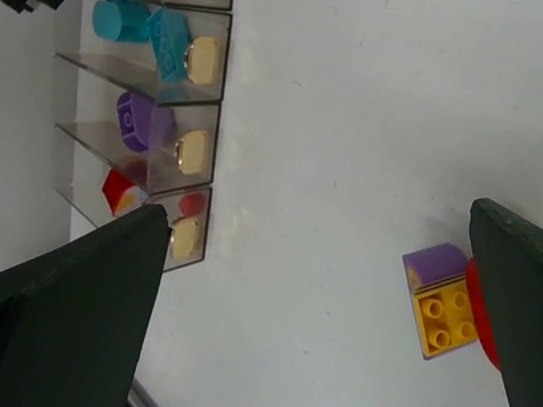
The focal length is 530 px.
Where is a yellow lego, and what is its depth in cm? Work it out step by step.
Pixel: (442, 307)
Edge pixels: (436, 287), (452, 349)
Apparent size = √((452 − 436)² + (349 − 287)²) = 64 px
Real size ≈ 3.4 cm
Depth = focal length × real size / apparent size = 530 × 3.4 / 64 = 28.2 cm
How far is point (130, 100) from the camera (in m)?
0.496
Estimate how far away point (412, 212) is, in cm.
34.3
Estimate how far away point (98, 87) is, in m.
0.636
